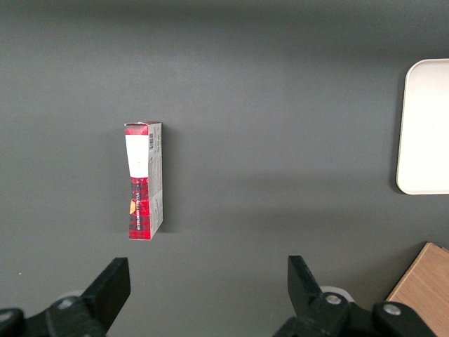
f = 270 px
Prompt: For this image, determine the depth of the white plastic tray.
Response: 54.7 centimeters

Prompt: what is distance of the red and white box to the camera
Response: 44.0 centimeters

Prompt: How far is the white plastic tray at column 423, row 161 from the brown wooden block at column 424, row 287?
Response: 25.3 centimeters

